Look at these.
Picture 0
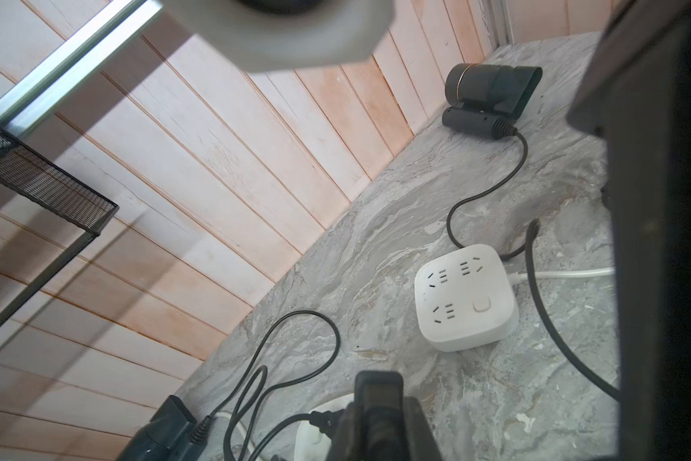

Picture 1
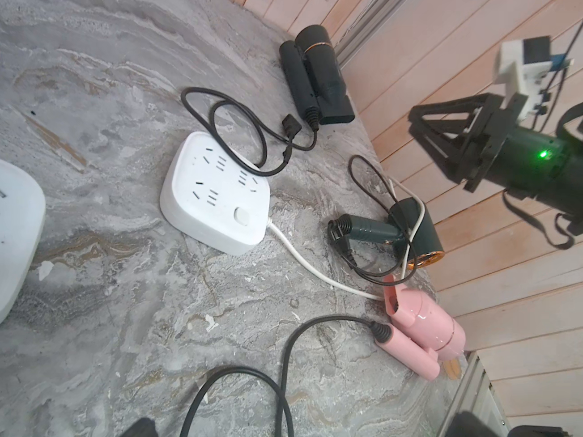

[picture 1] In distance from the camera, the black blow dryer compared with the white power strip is farther.
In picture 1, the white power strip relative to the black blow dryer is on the left.
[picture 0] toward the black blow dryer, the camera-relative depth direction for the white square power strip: farther
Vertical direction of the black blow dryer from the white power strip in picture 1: up
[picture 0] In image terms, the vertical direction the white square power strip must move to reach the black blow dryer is up.
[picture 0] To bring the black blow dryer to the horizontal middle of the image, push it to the left.
